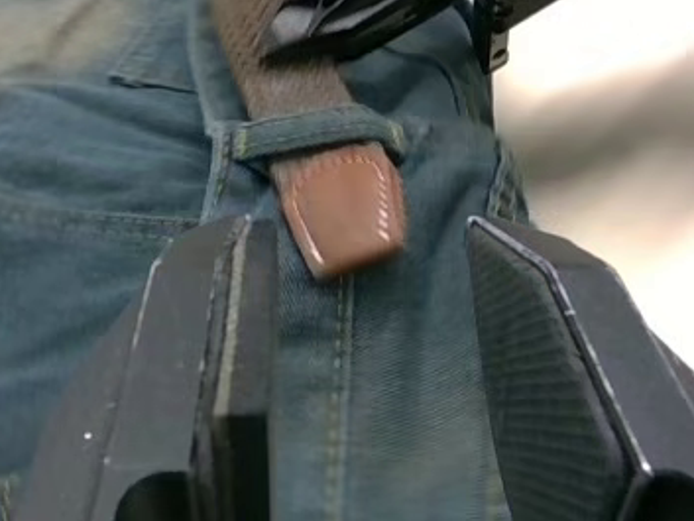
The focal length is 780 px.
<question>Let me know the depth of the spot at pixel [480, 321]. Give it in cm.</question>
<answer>9.8 centimeters or so.</answer>
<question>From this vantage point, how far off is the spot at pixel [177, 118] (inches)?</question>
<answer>11.5 inches, roughly.</answer>
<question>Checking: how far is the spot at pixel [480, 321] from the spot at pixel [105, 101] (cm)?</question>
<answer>Close to 25.0 centimeters.</answer>
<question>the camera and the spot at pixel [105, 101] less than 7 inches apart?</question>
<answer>no</answer>
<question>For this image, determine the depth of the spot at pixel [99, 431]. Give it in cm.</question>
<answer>Estimated at 6.2 centimeters.</answer>
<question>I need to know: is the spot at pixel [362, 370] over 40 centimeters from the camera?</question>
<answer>no</answer>
